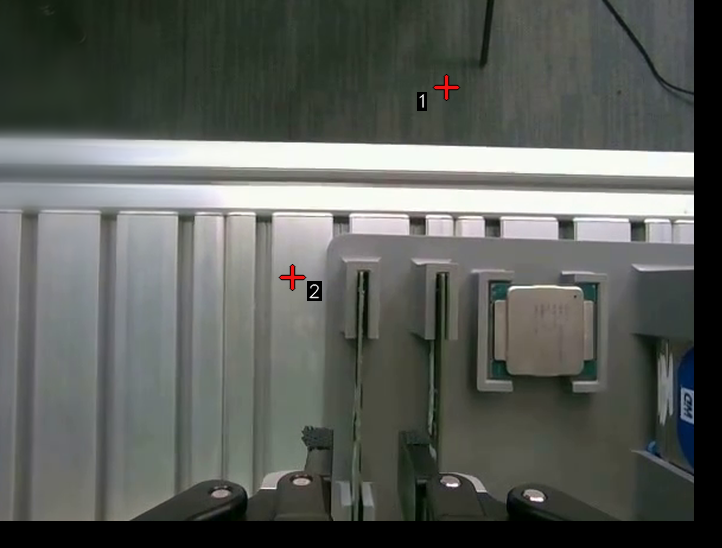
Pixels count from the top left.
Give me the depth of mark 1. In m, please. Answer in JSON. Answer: {"result_m": 1.120}
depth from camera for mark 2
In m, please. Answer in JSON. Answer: {"result_m": 0.240}
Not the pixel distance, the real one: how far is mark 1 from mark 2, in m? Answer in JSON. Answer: {"result_m": 1.011}
